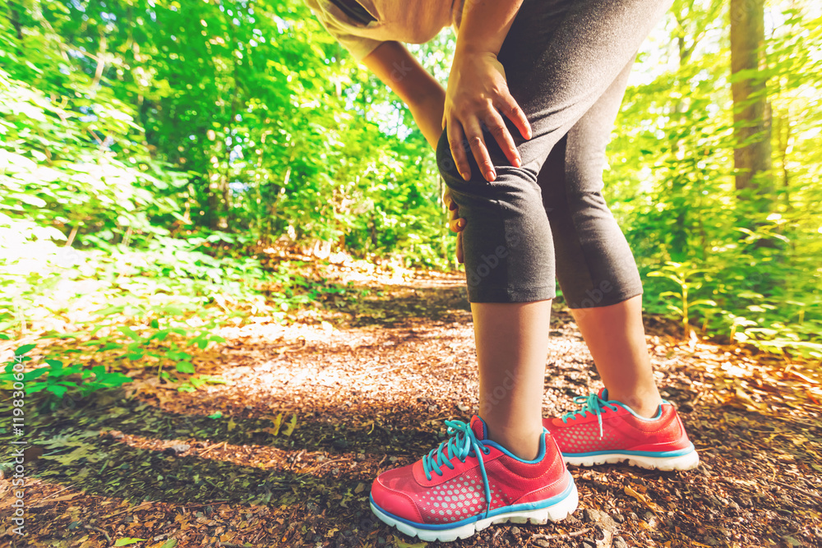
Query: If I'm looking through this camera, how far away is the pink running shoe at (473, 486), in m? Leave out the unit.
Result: 0.479
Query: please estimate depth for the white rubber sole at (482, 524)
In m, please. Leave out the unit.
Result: 0.472
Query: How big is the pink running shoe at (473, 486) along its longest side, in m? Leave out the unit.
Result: 0.253
